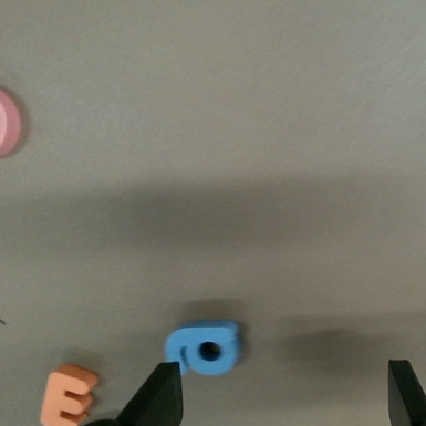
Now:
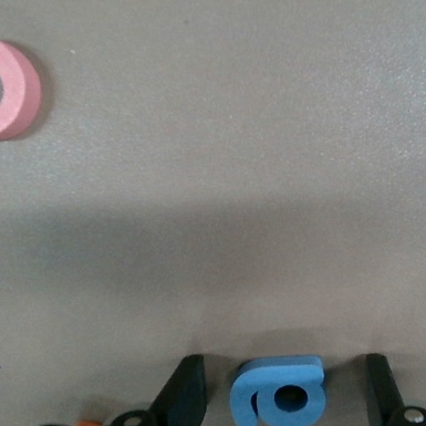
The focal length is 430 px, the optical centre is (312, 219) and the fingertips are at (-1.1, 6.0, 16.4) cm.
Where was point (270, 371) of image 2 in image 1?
[194, 331]
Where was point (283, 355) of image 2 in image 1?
[208, 320]
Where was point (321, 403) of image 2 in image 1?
[232, 355]
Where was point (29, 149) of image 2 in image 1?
[17, 164]
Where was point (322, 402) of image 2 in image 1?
[233, 354]
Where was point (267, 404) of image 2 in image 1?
[193, 355]
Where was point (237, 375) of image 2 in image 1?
[171, 333]
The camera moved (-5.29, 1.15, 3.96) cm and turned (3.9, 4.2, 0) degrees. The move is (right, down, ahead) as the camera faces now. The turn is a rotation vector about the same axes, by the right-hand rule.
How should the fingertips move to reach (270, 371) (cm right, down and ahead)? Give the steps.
Match in image 1: (194, 331)
Lens distortion: small
With the camera's turn undone = (194, 331) rotated by (-3.9, -4.2, 0) degrees = (156, 366)
Parallax in x = 156 − 270 = -114 px
Pixels from centre = 156 − 312 = -156 px
Depth = (focal length × move right − pixels from centre × move ahead) ÷ parallax = (430 × (-5.29) − (-156) × 3.96) ÷ (-114) = (-2274.7 − (-617.76)) ÷ (-114) = -1656.94 ÷ (-114) = 14.5 cm
Right of the camera = (x − centre x) × depth ÷ focal length = (270 − 312) × 14.5 ÷ 430 = -1.4 cm
Down from the camera = (y − centre y) × depth ÷ focal length = (371 − 219) × 14.5 ÷ 430 = 5.1 cm
From the fingertips = (right, down, depth) − fingertips = (-1.4, 5.1, 14.5) − (-1.1, 6.0, 16.4) = (-0.3, -0.9, -1.9) cm
Between the fingers? maybe
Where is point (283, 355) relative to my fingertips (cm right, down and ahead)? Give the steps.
Match in image 1: (208, 320)
Lens distortion: small
With the camera's turn undone = (208, 320) rotated by (-3.9, -4.2, 0) degrees = (172, 354)
Parallax in x = 172 − 283 = -111 px
Pixels from centre = 172 − 312 = -140 px
Depth = (focal length × move right − pixels from centre × move ahead) ÷ parallax = (430 × (-5.29) − (-140) × 3.96) ÷ (-111) = (-2274.7 − (-554.4)) ÷ (-111) = -1720.3 ÷ (-111) = 15.5 cm
Right of the camera = (x − centre x) × depth ÷ focal length = (283 − 312) × 15.5 ÷ 430 = -1.0 cm
Down from the camera = (y − centre y) × depth ÷ focal length = (355 − 219) × 15.5 ÷ 430 = 4.9 cm
From the fingertips = (right, down, depth) − fingertips = (-1.0, 4.9, 15.5) − (-1.1, 6.0, 16.4) = (0.1, -1.1, -0.9) cm
Between the fingers? maybe
